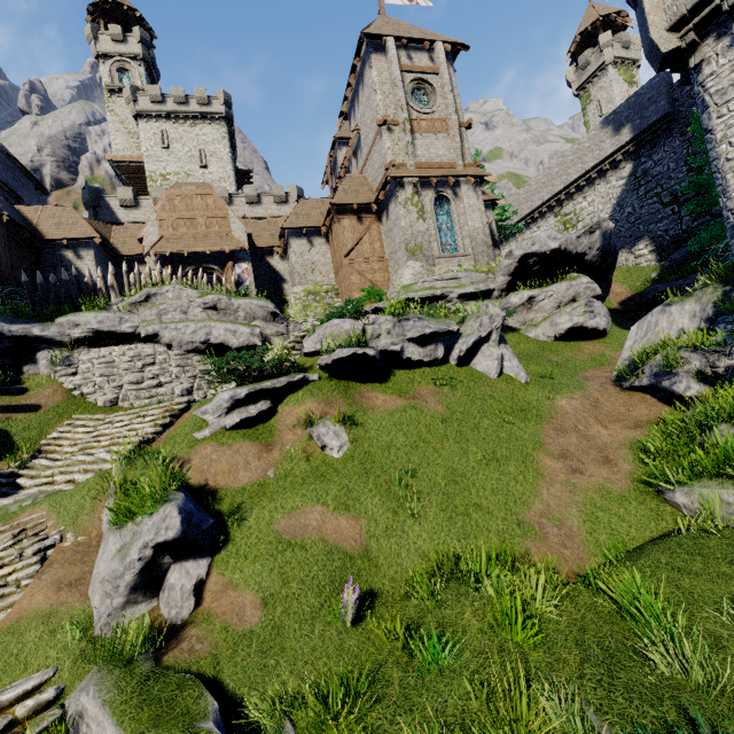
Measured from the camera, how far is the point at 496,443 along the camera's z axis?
10164 mm

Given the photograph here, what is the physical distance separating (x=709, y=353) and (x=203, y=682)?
13726 mm

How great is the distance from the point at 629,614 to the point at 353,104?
3135cm

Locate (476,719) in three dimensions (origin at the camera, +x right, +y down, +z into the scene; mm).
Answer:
(1376, 4429, 4609)

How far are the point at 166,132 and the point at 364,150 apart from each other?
32.1m

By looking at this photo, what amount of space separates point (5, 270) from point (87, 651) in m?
21.4

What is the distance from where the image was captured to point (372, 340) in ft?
41.2

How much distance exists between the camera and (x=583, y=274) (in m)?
19.6

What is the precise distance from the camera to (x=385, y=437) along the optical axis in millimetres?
10258

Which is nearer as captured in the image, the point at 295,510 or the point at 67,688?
the point at 67,688

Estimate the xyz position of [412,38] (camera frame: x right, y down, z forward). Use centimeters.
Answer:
(283, -2055, 2295)

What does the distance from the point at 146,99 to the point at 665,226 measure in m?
54.0

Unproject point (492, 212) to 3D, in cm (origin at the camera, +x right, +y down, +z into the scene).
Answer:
(939, -1154, 2745)

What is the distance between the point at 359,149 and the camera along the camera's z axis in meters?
26.9

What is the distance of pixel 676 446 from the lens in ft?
29.5

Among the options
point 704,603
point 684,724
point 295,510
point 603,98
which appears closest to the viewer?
point 684,724

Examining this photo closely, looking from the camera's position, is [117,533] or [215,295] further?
[215,295]

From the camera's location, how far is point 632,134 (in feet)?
78.6

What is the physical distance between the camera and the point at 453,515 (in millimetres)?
8320

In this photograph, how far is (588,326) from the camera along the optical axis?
1677cm

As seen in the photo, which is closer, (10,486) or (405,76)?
(10,486)

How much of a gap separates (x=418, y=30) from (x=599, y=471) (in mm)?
29584

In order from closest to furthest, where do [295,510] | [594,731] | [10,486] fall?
[594,731] < [295,510] < [10,486]
